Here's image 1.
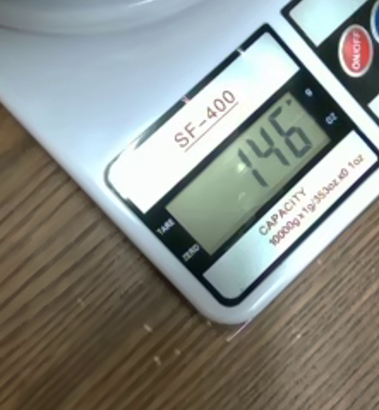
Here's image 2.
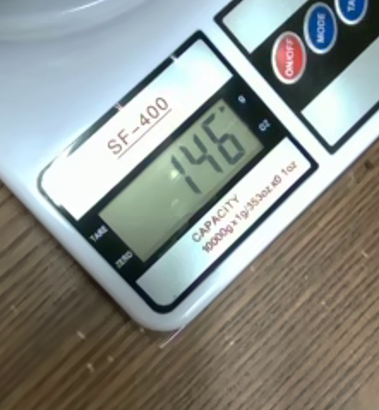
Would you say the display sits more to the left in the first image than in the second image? no
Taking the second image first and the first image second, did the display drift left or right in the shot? right
